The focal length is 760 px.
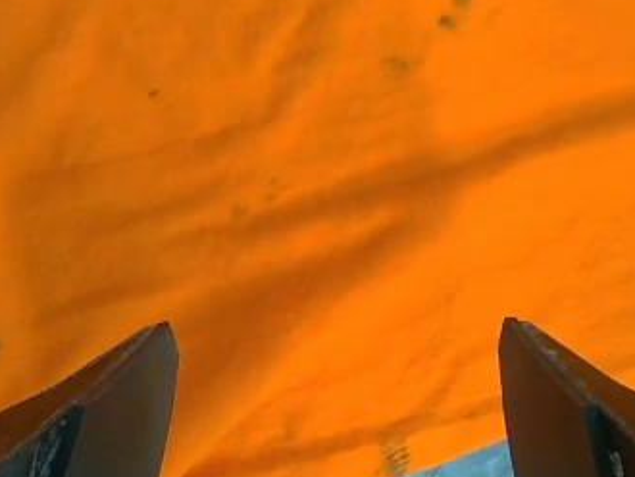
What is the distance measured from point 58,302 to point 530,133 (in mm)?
152

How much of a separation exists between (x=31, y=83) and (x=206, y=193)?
5.3cm

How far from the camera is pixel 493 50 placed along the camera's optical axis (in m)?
0.24

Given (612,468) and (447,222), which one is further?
(447,222)

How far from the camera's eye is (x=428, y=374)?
0.24m

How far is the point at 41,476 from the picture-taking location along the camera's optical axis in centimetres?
8.5

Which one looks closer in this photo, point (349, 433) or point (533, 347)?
point (533, 347)

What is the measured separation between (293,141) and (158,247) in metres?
0.05

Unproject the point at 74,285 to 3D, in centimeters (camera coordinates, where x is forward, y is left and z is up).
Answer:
(20.3, 6.5, -1.3)

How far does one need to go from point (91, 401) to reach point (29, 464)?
0.065ft

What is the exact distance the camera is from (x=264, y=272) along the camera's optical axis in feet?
0.72

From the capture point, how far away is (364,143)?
8.85 inches

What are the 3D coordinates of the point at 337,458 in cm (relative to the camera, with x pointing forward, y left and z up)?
(23.3, -0.6, -6.8)

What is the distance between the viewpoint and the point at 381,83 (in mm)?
225

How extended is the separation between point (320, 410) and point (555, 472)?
0.13 metres

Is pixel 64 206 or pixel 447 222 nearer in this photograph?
pixel 64 206

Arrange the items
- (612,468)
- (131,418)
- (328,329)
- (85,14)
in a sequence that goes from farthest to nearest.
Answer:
(328,329) > (85,14) > (131,418) > (612,468)

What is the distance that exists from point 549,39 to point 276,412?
14.7 cm

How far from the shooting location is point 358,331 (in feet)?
0.75

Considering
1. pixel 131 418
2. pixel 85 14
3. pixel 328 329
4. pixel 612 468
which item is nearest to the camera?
pixel 612 468

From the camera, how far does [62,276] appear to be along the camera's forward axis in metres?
0.20

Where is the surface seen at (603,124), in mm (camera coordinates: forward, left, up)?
(251, -96, 39)

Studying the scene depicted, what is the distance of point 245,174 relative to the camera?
214mm
